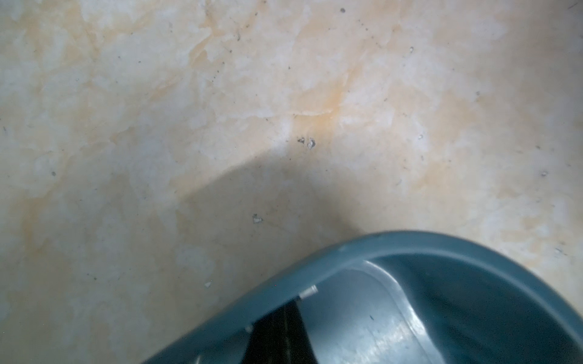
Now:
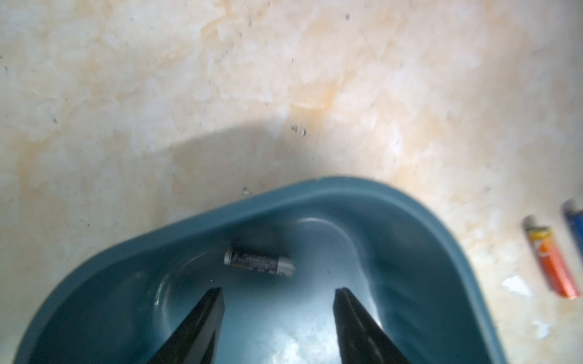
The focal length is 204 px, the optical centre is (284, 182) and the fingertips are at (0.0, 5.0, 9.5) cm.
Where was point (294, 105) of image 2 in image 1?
[297, 115]
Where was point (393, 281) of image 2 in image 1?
[454, 319]
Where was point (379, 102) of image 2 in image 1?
[393, 95]
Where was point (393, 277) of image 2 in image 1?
[452, 316]
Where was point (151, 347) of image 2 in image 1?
out of view
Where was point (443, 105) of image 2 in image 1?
[470, 85]
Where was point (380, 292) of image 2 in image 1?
[440, 331]
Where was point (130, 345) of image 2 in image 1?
out of view
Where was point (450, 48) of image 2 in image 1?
[466, 21]
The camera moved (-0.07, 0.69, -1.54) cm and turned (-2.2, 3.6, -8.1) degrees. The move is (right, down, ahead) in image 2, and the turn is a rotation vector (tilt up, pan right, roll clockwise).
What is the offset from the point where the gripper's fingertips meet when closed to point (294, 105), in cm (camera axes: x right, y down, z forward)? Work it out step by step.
Match in image 1: (297, 115)
Lens distortion: small
With the camera's turn undone = (297, 115) rotated by (2.2, -3.6, 8.1) degrees = (294, 108)
Disparity in y = 108 - 105 = 3 px, too small to triangulate
Depth: about 14.4 cm
Right of the camera: about 0.7 cm
Down from the camera: about -5.1 cm
From the fingertips = (right, down, depth) - fingertips = (0.7, -5.1, 14.4) - (0.0, 5.0, 9.5) = (0.7, -10.1, 4.9) cm
If I closed now, would that point be between the fingertips? no
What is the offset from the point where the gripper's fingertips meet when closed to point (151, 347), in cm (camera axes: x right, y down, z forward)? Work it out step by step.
Match in image 1: out of view, so can't triangulate
Depth: about 11.7 cm
Right of the camera: about -7.6 cm
Down from the camera: about 8.9 cm
From the fingertips = (right, down, depth) - fingertips = (-7.6, 8.9, 11.7) - (0.0, 5.0, 9.5) = (-7.6, 3.9, 2.2) cm
If I closed now, would that point be between the fingertips? no
